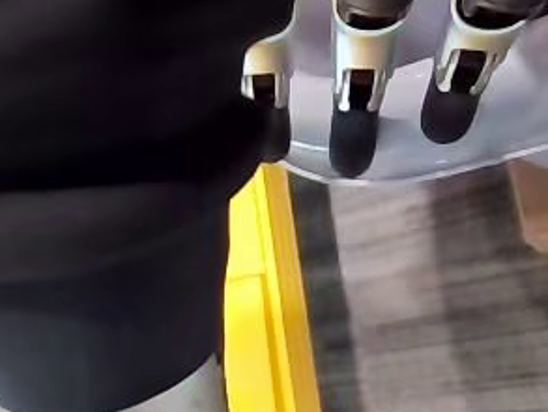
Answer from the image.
how far apart the point at (x=354, y=98) and the point at (x=414, y=206)
Use m. Just the number.
Answer: 0.558
Distance of the point at (x=266, y=276) from camera < 0.25 metres? (Y/N)
Answer: N
Quick one: the point at (x=414, y=206) nearer the lens than the point at (x=354, y=98)? (Y/N)
Answer: N
How much distance separates the camera from the point at (x=173, y=208), in m? Just the number.
Answer: 0.057
What depth does the camera see the point at (x=475, y=242) at, in m? Just the number.
Answer: 0.642
Determine whether the point at (x=374, y=132) is located at a distance greater than 0.07 metres from the camera. (Y/N)
Answer: Y
For this image, determine the depth of the point at (x=378, y=278). Use m. Just the number.
Answer: 0.702
